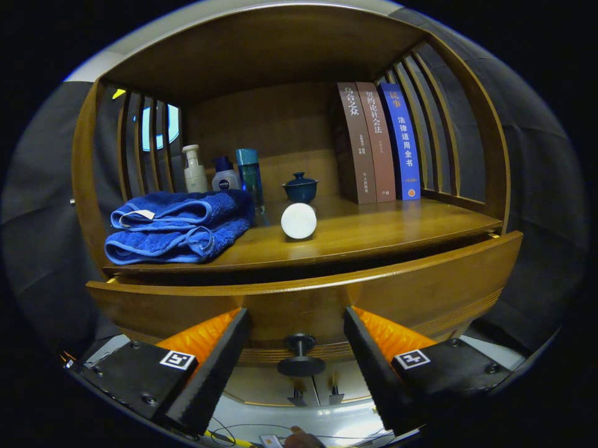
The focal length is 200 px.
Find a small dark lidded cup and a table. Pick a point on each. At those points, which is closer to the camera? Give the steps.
Small dark lidded cup: pixel (299, 188), depth ≈ 36.9 cm
Table: pixel (393, 230), depth ≈ 19.6 cm
Depths: 19.6 < 36.9
Answer: table
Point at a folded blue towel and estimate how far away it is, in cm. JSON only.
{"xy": [175, 228], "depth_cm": 18.3}
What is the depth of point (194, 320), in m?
0.136
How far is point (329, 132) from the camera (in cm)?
44.2
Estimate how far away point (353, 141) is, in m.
0.294
